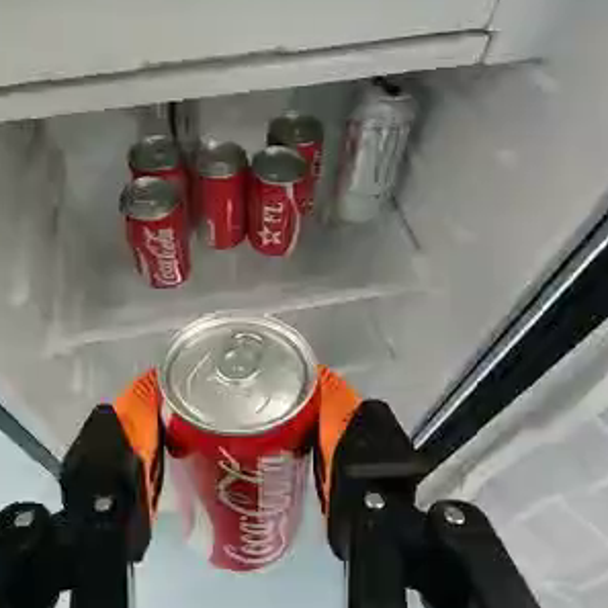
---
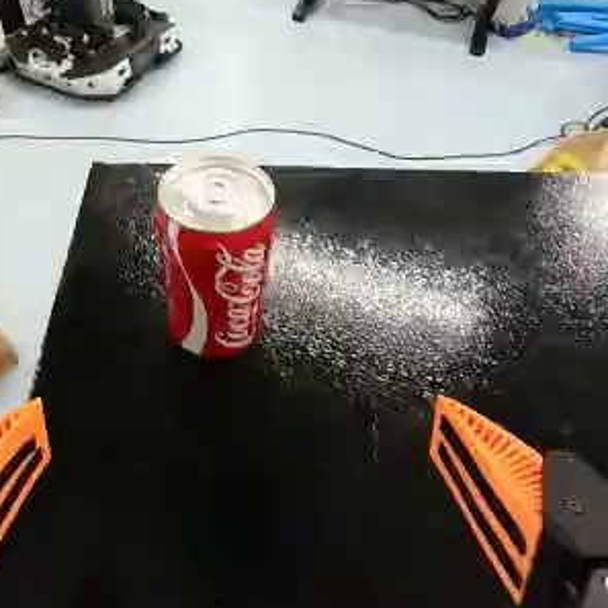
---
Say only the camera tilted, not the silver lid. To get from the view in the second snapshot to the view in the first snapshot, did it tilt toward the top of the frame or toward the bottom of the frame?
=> Toward the top of the frame.
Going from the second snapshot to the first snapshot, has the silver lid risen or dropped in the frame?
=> Dropped.
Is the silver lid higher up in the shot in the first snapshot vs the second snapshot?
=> No.
